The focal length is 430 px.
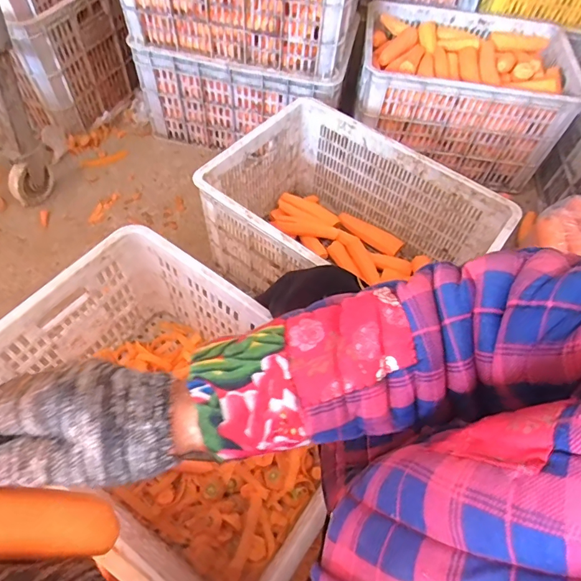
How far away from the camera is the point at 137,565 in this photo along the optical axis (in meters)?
0.476

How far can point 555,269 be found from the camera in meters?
0.250

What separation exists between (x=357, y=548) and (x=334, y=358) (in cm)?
10.3

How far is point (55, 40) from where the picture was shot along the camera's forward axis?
40.93 inches

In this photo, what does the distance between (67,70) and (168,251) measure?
0.707m

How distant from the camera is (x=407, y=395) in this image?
27.3 centimetres

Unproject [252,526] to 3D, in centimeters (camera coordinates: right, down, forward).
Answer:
(-6.4, 39.5, 72.0)

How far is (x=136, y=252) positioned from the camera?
755 millimetres

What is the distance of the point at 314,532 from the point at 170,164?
1007 mm

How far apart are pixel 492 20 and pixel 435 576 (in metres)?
1.384

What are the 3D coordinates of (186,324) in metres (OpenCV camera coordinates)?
(-0.221, 0.072, 0.921)

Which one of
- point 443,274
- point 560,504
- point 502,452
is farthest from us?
point 443,274

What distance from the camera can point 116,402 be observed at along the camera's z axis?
9.60 inches

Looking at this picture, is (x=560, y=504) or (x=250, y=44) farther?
(x=250, y=44)

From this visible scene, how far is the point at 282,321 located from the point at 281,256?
1.735 ft

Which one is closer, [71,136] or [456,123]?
[456,123]

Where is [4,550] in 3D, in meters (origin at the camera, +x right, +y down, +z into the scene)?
(-0.159, 0.145, 0.241)

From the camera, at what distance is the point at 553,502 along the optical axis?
0.154 m

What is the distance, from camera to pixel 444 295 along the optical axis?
10.84 inches

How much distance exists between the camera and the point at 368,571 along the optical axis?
0.706 feet

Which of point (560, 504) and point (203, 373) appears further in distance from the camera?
point (203, 373)

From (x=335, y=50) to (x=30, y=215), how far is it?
0.834m

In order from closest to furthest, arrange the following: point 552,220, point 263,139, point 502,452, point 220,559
point 502,452 < point 220,559 < point 552,220 < point 263,139
